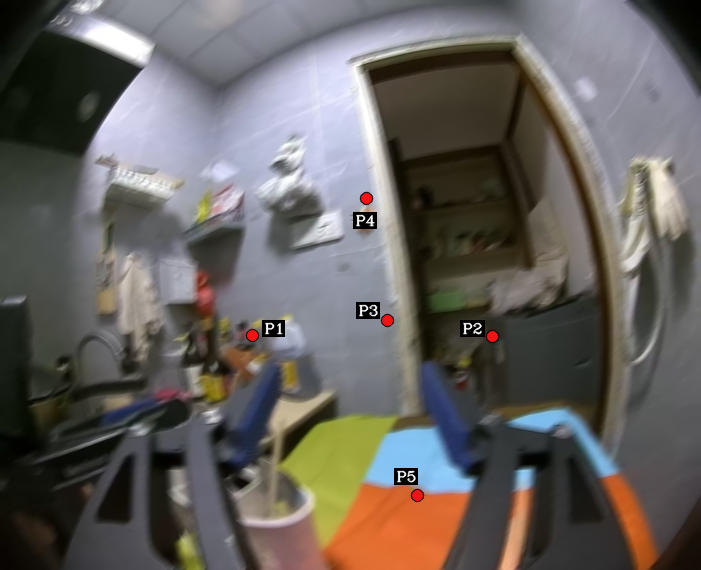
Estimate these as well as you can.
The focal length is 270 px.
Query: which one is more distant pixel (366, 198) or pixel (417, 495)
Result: Pixel (366, 198).
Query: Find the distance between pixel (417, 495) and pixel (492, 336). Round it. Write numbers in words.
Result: One hundred eight centimetres.
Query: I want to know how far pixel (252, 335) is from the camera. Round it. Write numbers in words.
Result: Ninety-one centimetres.
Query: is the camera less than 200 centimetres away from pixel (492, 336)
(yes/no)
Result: Yes.
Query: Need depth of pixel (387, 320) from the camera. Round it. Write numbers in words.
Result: Seventy-five centimetres.
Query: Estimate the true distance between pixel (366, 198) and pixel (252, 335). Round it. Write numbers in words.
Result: Sixty centimetres.
